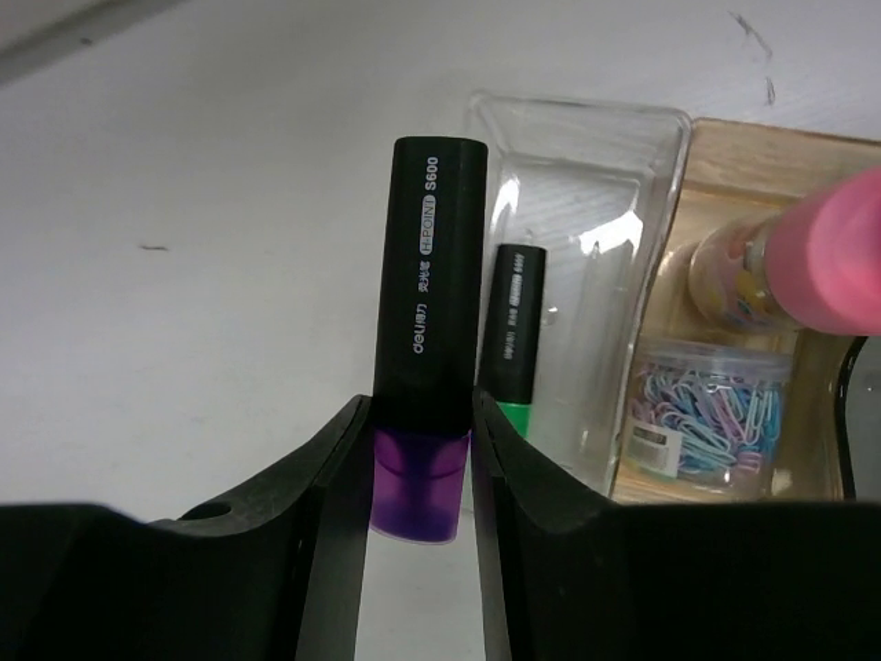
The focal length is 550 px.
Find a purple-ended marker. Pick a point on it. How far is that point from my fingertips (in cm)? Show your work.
Where the fingertips would meet: pixel (424, 405), depth ≈ 14.9 cm
Purple-ended marker: pixel (430, 295), depth ≈ 13.4 cm
Ahead = object depth - fingertip depth = 13.4 - 14.9 = -1.5 cm
Right of the fingertips ≈ 0.2 cm
Down from the fingertips ≈ -2.9 cm
Total distance = √(ahead² + right² + down²) = √((-1.5)² + 0.2² + (-2.9)²) = 3.3 cm
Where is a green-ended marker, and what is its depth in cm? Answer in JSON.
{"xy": [512, 329], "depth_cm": 23.5}
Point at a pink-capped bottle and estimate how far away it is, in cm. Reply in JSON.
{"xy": [800, 267], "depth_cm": 13.7}
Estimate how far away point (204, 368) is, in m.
0.298
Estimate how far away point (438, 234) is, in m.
0.134
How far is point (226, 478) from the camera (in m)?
0.299
